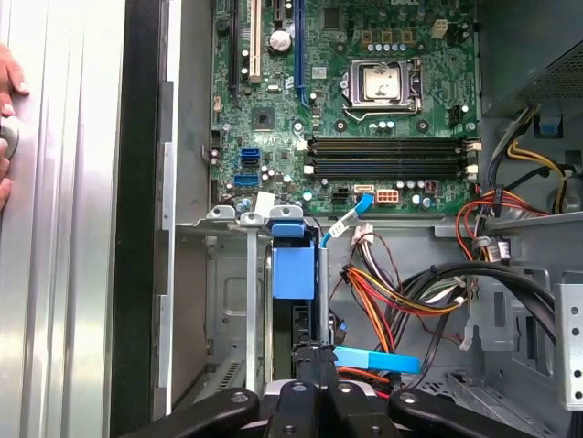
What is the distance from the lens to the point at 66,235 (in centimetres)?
35.4

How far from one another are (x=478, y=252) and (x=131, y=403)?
27.7 cm

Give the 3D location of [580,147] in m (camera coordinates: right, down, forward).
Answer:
(0.272, -0.067, 0.338)

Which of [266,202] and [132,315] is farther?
[266,202]

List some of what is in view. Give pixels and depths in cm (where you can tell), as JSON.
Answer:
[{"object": "disk", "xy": [293, 273], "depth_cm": 18.9}, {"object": "cables", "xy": [401, 291]}]

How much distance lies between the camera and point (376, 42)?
13.50 inches

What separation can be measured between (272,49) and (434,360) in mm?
326

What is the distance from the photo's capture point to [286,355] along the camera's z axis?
0.19 metres

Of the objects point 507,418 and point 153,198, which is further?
point 507,418

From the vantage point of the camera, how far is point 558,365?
17.9cm

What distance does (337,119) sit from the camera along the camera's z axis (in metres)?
0.34

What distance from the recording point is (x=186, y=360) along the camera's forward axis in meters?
0.27

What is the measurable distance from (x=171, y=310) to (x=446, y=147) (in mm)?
271

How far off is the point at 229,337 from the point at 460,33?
361 mm

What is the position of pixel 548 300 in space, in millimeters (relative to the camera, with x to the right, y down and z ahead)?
(155, 49, 216)

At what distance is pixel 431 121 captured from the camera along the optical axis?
335 millimetres

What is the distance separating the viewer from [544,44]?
255 mm

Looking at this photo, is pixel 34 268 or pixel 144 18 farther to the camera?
pixel 34 268
